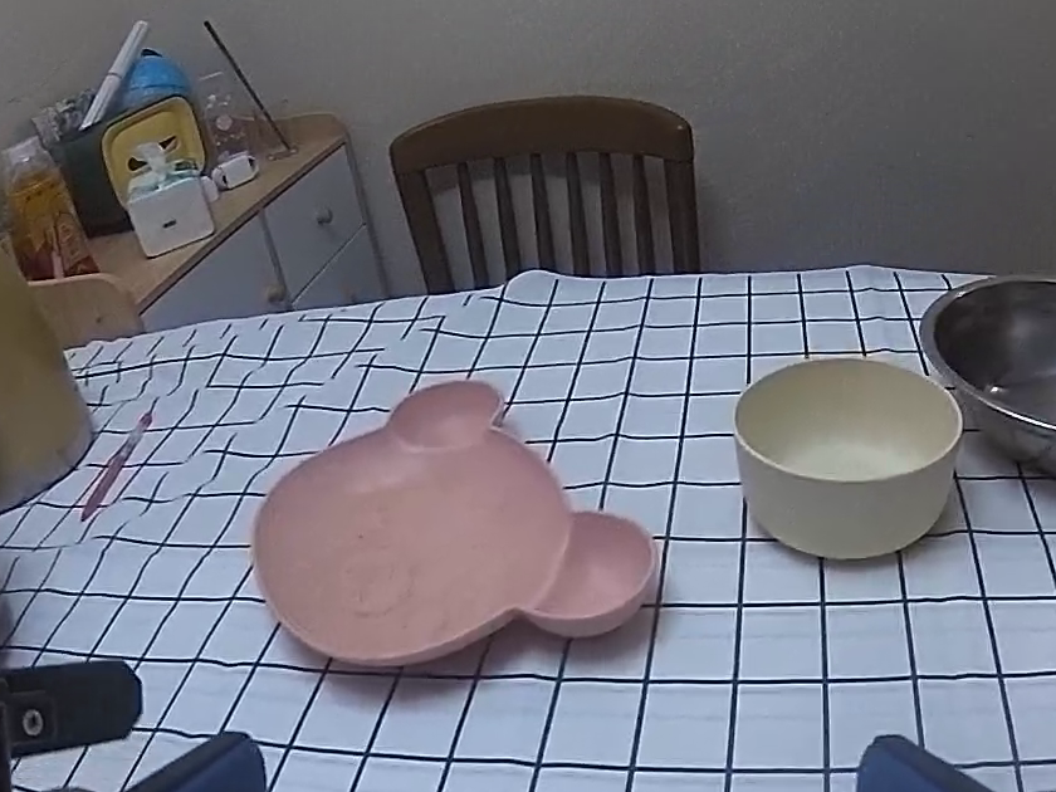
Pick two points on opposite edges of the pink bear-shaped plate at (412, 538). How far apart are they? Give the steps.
Real span ≈ 16.6 cm
Opposite edges: (254, 553), (567, 502)
Apparent span = sqrt((567 - 254)^2 + (553 - 502)^2) = 317 px
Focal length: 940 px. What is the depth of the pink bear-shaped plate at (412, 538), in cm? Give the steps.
Distance = focal length * real span / apparent span = 940 * 16.6 / 317 = 49.2 cm
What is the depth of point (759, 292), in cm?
68.0
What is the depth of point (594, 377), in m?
0.614
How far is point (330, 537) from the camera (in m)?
0.502
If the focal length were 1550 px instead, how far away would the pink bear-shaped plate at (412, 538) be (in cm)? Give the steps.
Distance = focal length * real span / apparent span = 1550 * 16.6 / 317 = 81.2 cm
